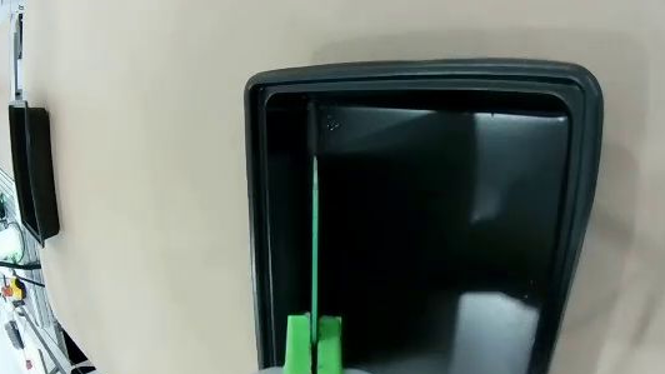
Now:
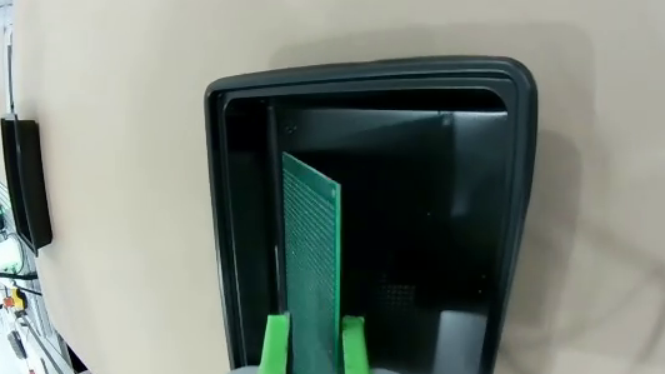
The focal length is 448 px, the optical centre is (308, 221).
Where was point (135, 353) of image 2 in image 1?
[145, 348]
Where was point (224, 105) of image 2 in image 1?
[265, 99]
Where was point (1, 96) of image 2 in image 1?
[7, 84]
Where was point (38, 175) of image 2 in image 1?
[46, 164]
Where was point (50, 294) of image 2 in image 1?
[55, 285]
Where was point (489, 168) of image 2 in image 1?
[541, 172]
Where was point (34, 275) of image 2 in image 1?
[35, 265]
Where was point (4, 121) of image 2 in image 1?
[12, 109]
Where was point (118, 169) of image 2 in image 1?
[135, 160]
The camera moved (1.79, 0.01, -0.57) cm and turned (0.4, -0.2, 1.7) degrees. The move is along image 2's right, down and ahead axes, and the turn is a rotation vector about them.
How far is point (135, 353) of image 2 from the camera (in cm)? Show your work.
Match in image 1: (145, 348)
Lens distortion: too large to triangulate
Estimated depth ≈ 41.1 cm
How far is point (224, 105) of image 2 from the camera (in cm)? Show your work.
Match in image 1: (265, 99)
Lens distortion: small
With the camera's turn undone = (265, 99) rotated by (-0.4, 0.2, -1.7) degrees = (263, 104)
Disparity in x = 263 - 224 = 39 px
Pixels from centre = 263 - 308 = -45 px
Depth = (focal length × move right - pixels from centre × move ahead) / disparity = (448 × 1.79 - (-45) × (-0.57)) / 39 = (801.92 - 25.65) / 39 = 776.27 / 39 = 19.9 cm
